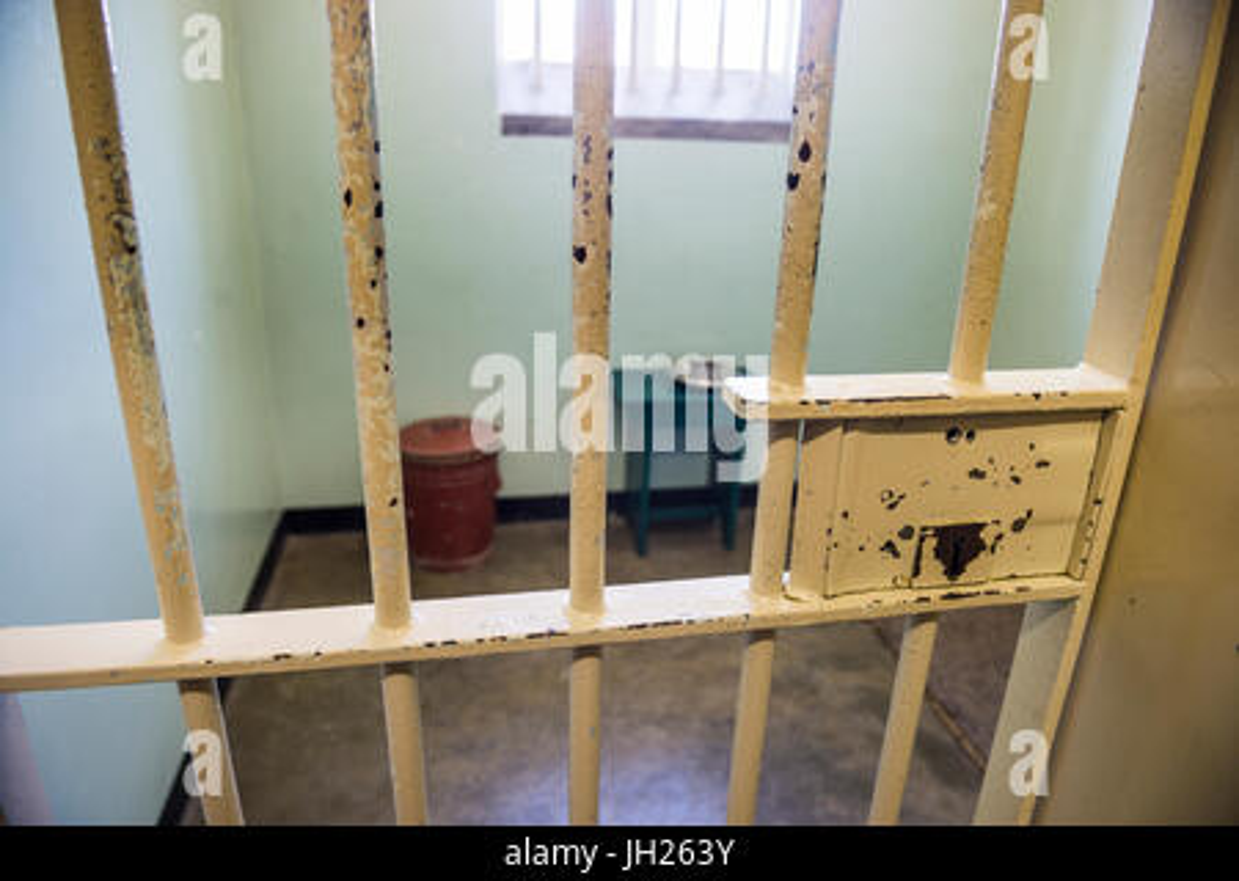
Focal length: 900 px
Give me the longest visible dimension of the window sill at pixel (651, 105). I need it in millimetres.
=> 633 mm
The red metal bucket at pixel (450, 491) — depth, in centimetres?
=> 189.4 cm
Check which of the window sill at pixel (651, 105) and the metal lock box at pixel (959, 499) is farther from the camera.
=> the window sill
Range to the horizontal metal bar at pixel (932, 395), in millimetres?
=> 587 mm
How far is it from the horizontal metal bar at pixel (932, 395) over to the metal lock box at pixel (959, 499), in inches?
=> 3.4 in
